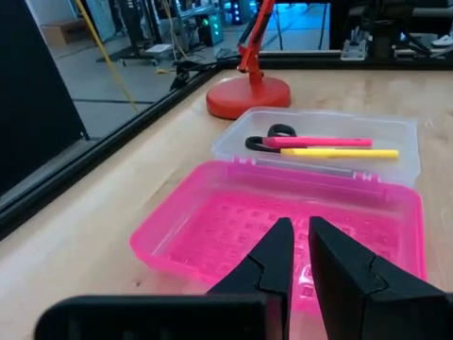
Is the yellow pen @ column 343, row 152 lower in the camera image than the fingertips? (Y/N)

N.

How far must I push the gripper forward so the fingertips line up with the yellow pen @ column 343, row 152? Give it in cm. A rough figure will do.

The yellow pen @ column 343, row 152 is 26 cm ahead.

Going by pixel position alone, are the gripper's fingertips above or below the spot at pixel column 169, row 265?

In the photo, the gripper's fingertips are above the spot at pixel column 169, row 265.

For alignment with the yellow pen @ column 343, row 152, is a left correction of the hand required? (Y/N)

N.

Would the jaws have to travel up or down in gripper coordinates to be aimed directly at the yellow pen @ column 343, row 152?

It's down.

